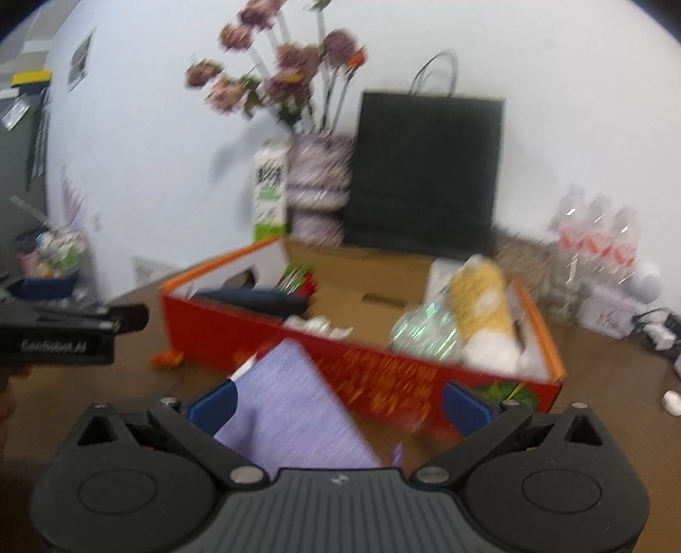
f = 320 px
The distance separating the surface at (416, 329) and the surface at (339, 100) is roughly 53.5cm.
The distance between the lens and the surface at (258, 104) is 50.3cm.
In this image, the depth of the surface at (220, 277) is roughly 32.9cm.
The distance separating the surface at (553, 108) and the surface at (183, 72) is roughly 102.8cm.
